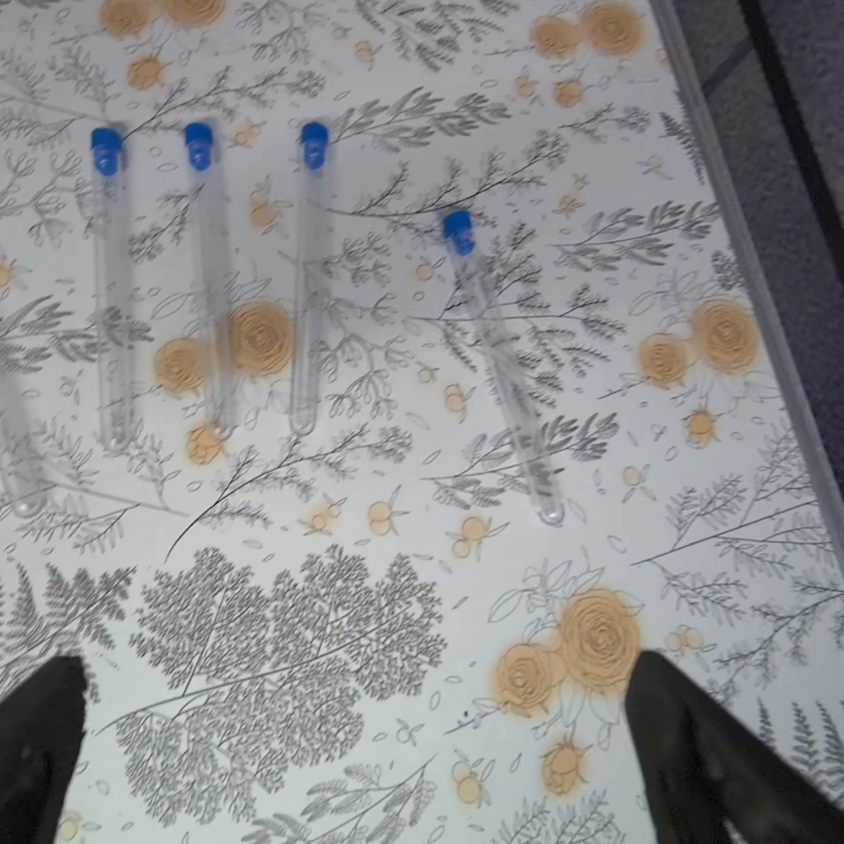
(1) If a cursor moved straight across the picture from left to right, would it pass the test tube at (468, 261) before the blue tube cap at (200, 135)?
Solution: no
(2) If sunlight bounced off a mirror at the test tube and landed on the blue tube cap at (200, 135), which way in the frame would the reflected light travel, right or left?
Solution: left
